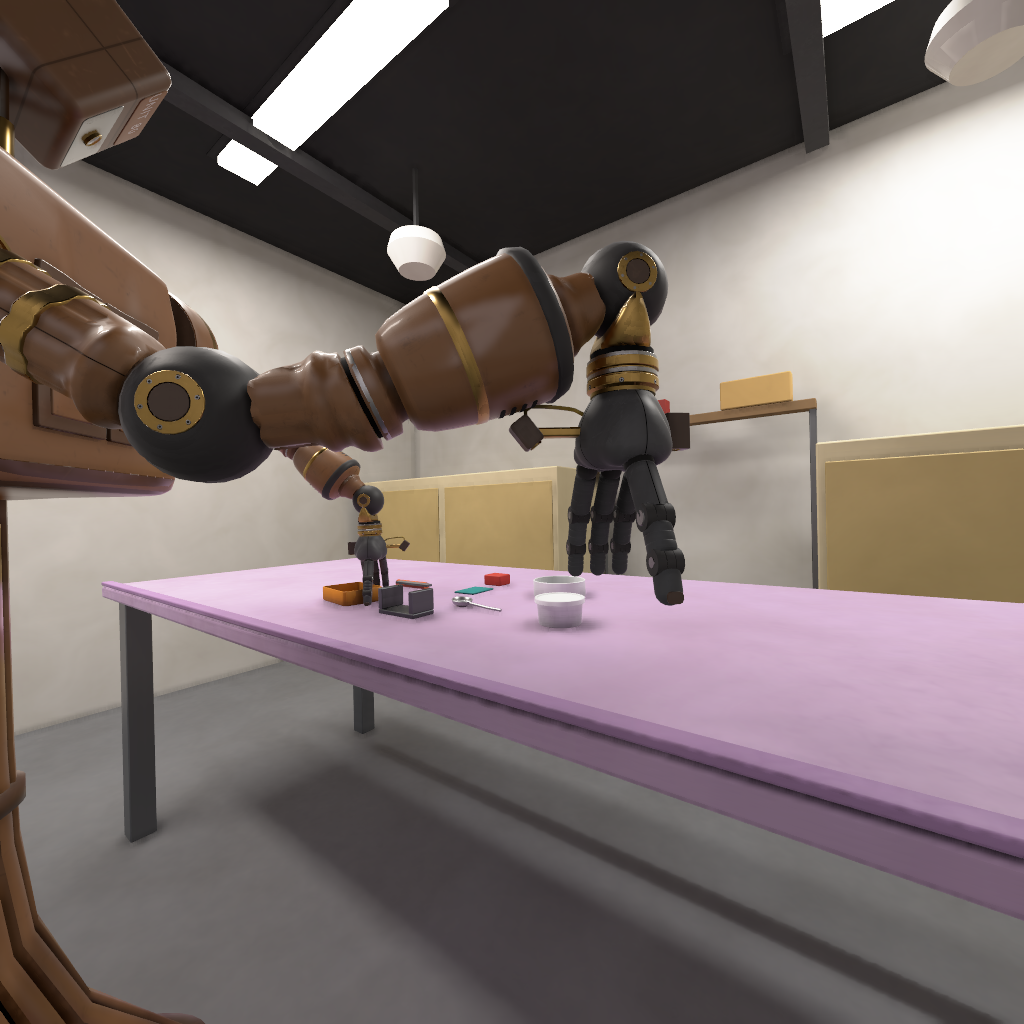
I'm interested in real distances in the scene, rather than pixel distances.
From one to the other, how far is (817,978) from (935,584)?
4.209 feet

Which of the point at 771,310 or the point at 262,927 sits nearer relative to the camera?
the point at 262,927

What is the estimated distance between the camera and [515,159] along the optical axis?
8.210 feet

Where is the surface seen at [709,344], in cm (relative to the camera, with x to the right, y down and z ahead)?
(117.1, -99.3, 272.0)

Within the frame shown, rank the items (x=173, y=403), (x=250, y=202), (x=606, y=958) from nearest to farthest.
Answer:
(x=173, y=403) < (x=606, y=958) < (x=250, y=202)

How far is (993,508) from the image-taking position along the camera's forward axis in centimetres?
152.9

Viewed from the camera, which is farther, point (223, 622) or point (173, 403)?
point (223, 622)

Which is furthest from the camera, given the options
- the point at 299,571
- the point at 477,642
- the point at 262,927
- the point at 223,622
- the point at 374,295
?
the point at 374,295

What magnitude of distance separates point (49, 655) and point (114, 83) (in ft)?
9.34

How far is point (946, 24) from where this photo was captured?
1.48 metres

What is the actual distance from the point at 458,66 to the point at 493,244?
1.33 meters

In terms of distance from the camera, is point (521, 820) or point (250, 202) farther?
point (250, 202)

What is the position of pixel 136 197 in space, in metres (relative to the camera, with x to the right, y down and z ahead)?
(-2.153, -1.803, 2.629)

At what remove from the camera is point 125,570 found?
2563mm

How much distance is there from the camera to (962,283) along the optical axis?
2.07 m

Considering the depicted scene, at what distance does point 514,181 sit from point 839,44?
1.55 meters

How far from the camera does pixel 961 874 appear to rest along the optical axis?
11.32 inches

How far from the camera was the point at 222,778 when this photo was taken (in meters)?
1.82

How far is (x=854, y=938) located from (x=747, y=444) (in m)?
2.13

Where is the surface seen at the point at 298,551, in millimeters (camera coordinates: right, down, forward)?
(-1565, 290, 3362)

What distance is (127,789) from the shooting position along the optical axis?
1.47m

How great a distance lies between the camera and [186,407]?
29.7cm

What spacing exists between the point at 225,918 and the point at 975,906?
192.0cm
